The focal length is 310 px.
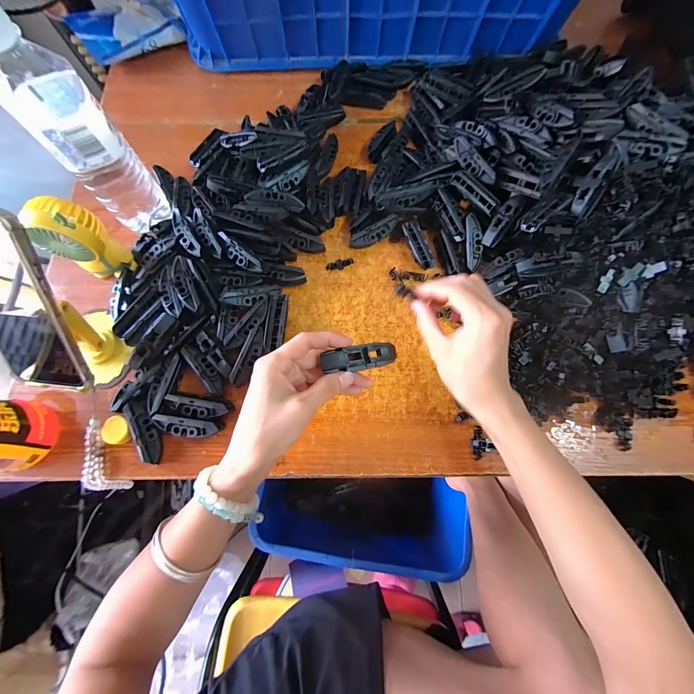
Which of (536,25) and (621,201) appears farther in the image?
(536,25)

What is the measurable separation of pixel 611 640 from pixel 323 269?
41.6 cm

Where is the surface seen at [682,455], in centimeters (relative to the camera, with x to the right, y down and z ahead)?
(36.1, 11.7, 32.9)

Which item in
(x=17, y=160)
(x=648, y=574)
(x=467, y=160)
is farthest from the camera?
(x=17, y=160)

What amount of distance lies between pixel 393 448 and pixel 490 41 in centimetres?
61.7

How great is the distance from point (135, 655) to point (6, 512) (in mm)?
644

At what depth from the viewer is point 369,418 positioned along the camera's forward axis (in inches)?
13.51

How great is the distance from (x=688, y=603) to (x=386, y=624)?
815 mm

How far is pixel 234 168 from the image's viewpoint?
1.372 feet

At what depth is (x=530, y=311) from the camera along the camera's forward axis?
1.151 ft

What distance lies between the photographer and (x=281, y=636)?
14.13 inches

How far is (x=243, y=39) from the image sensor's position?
463mm

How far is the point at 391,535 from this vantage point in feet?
2.51

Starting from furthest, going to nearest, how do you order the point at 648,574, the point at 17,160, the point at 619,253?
the point at 17,160 > the point at 619,253 > the point at 648,574

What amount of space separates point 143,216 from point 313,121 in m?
0.27

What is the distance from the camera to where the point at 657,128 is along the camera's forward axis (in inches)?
13.26

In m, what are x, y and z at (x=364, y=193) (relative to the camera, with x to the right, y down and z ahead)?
(0.024, -0.206, 0.411)

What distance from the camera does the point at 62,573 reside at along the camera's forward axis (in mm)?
536

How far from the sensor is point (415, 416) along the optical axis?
0.34 m

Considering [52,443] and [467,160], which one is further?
[467,160]

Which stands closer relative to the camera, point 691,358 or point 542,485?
point 542,485

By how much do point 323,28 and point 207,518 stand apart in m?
0.66

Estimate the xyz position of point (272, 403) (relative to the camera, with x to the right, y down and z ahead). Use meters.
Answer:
(-0.055, 0.042, 0.226)
